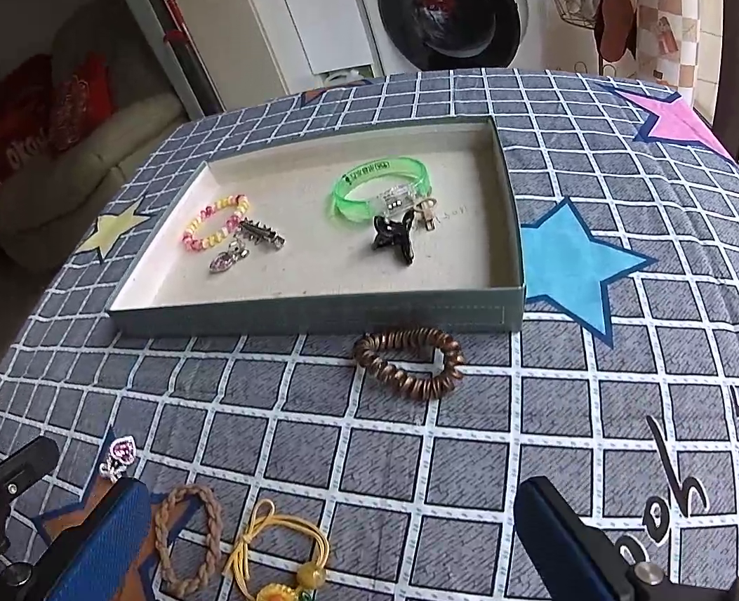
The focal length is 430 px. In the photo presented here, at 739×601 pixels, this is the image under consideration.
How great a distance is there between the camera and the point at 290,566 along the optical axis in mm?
173

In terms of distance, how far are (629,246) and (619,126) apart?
0.644ft

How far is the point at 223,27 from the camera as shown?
1.04m

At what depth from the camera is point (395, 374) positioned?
21.9 cm

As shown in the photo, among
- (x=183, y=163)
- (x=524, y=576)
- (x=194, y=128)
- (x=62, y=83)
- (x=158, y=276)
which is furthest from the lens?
(x=62, y=83)

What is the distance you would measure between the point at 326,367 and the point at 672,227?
27.3 cm

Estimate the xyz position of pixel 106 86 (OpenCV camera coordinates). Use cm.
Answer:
(-101.5, -91.1, 134.9)

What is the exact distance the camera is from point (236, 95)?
1.21 m

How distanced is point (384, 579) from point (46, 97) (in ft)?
7.90

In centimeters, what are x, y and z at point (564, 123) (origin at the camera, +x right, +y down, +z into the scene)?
(20.2, -18.7, 38.8)

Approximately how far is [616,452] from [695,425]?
5.3 centimetres

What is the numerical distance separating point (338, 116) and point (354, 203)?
239mm

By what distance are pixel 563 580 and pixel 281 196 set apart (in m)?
0.37

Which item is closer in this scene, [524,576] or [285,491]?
[524,576]

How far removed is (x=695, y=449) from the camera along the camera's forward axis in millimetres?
164

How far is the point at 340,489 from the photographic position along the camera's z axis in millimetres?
197

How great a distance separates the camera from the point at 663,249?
25.4cm

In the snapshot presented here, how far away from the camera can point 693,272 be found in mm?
235

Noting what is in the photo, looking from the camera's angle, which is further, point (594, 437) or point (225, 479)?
point (225, 479)

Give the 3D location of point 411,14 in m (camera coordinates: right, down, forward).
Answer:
(0.159, -0.954, 1.201)

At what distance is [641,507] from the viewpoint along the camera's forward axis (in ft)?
0.51

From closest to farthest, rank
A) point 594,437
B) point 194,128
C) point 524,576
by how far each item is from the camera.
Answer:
1. point 524,576
2. point 594,437
3. point 194,128

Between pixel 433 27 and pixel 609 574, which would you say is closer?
pixel 609 574
